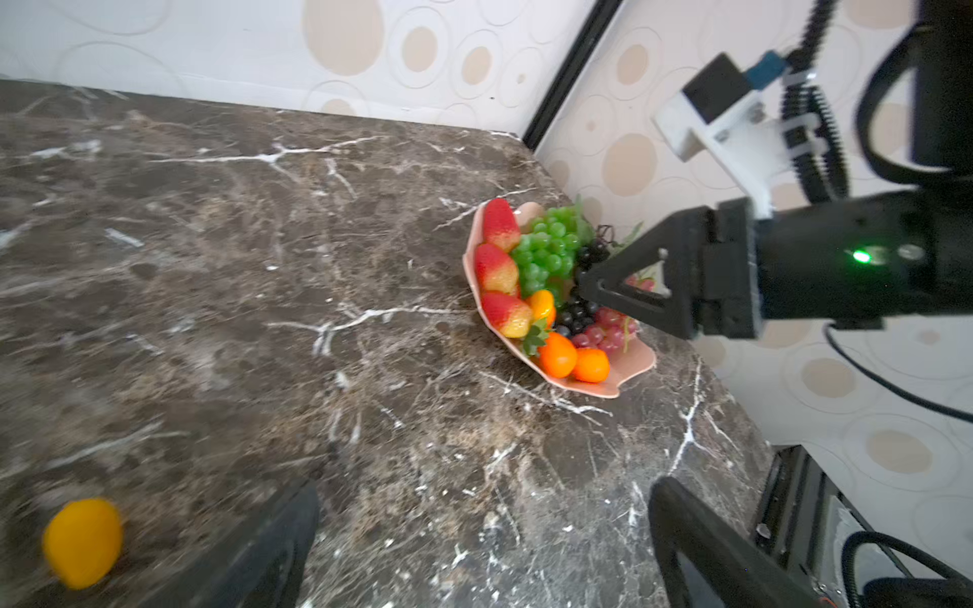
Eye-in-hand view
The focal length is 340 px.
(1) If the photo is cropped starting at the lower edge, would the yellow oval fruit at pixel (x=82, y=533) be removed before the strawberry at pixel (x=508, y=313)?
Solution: yes
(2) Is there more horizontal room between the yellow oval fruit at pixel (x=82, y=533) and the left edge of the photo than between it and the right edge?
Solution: no
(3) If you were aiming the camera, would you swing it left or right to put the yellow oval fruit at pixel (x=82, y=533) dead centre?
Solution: left
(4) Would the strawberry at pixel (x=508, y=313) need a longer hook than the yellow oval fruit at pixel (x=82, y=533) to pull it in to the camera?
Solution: yes
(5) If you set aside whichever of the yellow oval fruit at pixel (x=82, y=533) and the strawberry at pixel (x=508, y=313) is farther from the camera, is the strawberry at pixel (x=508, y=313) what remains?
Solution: no
